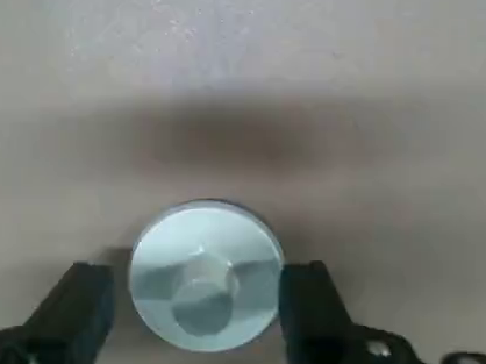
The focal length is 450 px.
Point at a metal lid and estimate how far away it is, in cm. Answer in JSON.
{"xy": [205, 276], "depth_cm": 16.7}
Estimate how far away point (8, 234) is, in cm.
17.9
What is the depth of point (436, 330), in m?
0.182
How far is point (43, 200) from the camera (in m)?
0.177
